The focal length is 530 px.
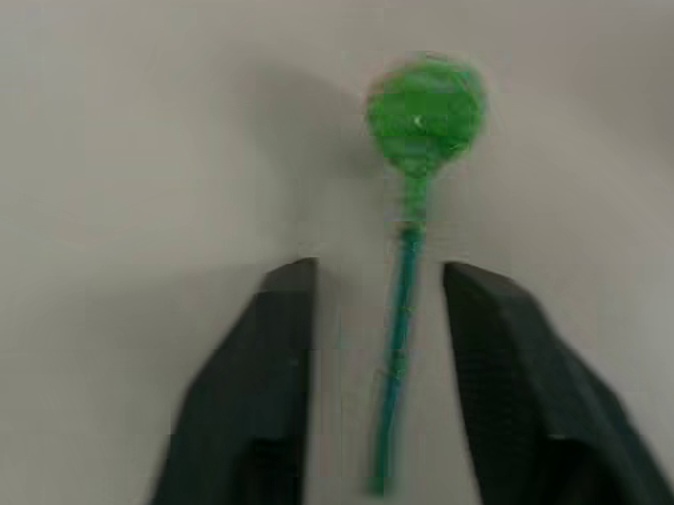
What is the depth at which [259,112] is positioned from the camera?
117mm

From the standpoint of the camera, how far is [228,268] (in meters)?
0.104

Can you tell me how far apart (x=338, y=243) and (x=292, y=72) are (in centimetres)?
4.3

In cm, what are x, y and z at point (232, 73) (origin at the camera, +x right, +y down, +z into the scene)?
(-2.4, -4.0, 11.8)

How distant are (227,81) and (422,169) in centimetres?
4.8

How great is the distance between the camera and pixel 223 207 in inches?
4.22

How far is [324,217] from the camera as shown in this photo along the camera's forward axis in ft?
0.381

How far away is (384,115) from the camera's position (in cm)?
10.9

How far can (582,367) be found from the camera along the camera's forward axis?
67 millimetres

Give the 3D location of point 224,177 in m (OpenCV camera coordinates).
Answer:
(-0.023, -0.015, 0.109)

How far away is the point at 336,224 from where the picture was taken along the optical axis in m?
0.116

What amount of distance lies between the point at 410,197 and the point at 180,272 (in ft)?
0.170

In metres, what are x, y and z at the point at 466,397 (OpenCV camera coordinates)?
(0.021, 0.024, 0.086)

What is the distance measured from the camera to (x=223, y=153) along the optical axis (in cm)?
11.1

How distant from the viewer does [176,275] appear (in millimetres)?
99

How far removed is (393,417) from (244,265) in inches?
1.61
